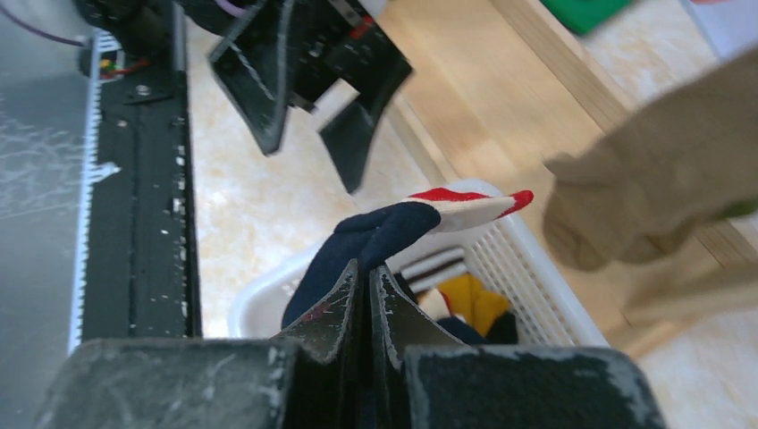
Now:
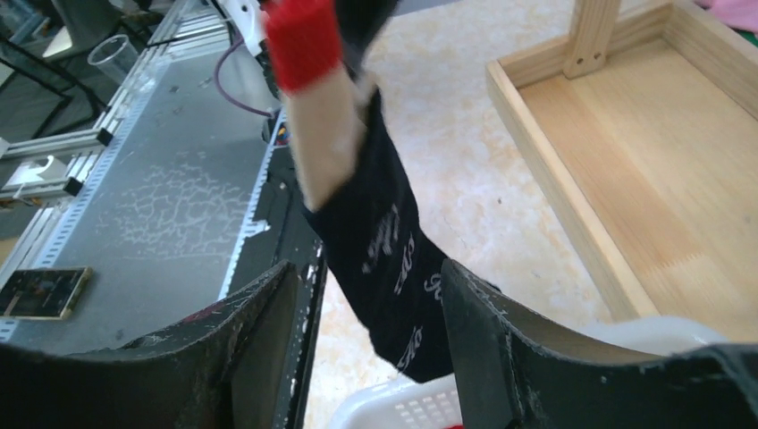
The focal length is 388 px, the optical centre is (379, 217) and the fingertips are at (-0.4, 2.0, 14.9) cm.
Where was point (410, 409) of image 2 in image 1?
[293, 286]
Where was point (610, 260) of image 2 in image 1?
[430, 152]
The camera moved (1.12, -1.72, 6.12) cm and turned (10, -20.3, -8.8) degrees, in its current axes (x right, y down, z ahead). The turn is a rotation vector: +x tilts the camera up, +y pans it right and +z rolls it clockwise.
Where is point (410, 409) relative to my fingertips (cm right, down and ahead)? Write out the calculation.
In image 1: (293, 286)
Lens distortion: small
Without the rotation = (293, 286) rotated by (-10, 20.3, 8.8) degrees = (416, 353)
Shift in y = 353 - 409 = -56 px
Pixels from centre = 353 - 217 = 136 px
Depth = (focal length · move down - pixels from centre · move ahead) / shift = (388 · (-1.72) - 136 · 6.12) / (-56) = (-667.36 - 832.32) / (-56) = -1499.68 / (-56) = 26.8 cm
Right of the camera ≈ 2.2 cm
Down from the camera ≈ 13.4 cm
From the fingertips = (right, down, depth) - fingertips = (2.2, 13.4, 26.8) - (-0.4, 2.0, 14.9) = (2.6, 11.4, 11.9) cm
Is that point where the fingertips would close? no
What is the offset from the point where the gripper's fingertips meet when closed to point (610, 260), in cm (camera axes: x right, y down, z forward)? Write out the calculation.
In image 1: (430, 152)
Lens distortion: small, but the point shifts too little to triangulate reliably
Depth by eye ≈ 31.9 cm
Right of the camera ≈ 19.2 cm
Down from the camera ≈ 3.6 cm
From the fingertips = (right, down, depth) - fingertips = (19.2, 3.6, 31.9) - (-0.4, 2.0, 14.9) = (19.6, 1.6, 17.0) cm
Is that point where the fingertips would close? no
